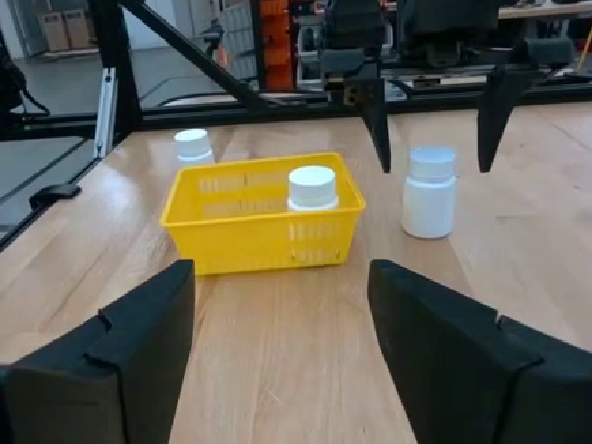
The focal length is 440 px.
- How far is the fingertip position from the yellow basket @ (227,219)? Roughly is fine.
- The yellow basket @ (227,219) sits 22 cm from the gripper's fingertips.
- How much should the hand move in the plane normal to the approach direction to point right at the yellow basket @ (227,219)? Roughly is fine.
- To center the yellow basket @ (227,219) on the tool axis, the gripper moves 2 cm left and 7 cm down.
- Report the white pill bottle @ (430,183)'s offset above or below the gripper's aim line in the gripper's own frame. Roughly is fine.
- In the tool frame, the vertical correction needed to align with the white pill bottle @ (430,183) is 5 cm down.
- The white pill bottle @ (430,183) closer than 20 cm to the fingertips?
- no
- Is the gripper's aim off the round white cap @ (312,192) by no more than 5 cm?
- no
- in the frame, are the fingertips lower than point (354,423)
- No.
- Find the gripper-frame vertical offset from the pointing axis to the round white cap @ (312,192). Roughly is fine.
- For the arm to point straight at the round white cap @ (312,192), its up/down shift in the gripper frame is 5 cm down.
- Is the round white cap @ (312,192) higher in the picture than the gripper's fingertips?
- Yes.
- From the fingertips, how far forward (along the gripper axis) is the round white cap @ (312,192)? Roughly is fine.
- The fingertips would draw even with the round white cap @ (312,192) after a forward move of 21 cm.
